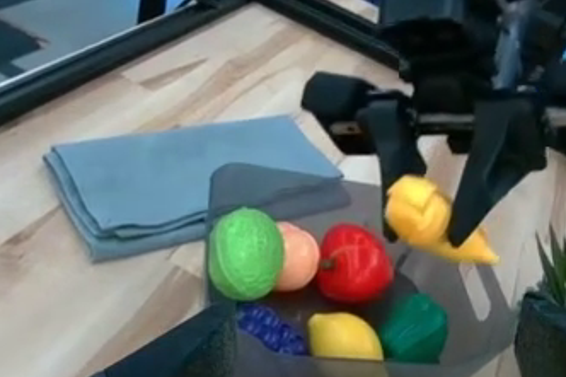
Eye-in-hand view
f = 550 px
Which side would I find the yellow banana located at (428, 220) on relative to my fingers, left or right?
For the yellow banana located at (428, 220), it's right.
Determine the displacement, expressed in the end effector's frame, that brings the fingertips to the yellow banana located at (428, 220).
The fingertips will meet the yellow banana located at (428, 220) after a gripper-frame move of 0.043 meters to the right, 0.038 meters down and 0.170 meters forward.
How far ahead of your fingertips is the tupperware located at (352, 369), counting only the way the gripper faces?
0.185 meters in the pointing direction.
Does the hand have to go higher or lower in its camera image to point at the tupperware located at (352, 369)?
Head down to aim at the tupperware located at (352, 369).
